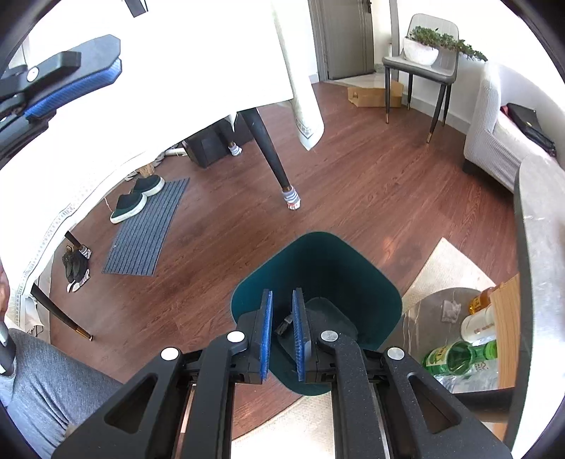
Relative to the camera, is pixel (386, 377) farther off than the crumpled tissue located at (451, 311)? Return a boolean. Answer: False
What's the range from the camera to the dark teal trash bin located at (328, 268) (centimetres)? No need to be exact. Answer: 45 centimetres
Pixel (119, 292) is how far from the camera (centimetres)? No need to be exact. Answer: 71 centimetres
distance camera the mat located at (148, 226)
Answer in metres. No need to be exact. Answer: 0.89 metres
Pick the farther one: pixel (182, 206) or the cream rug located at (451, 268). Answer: Pixel (182, 206)
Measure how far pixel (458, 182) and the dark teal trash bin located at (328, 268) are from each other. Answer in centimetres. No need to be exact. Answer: 86 centimetres
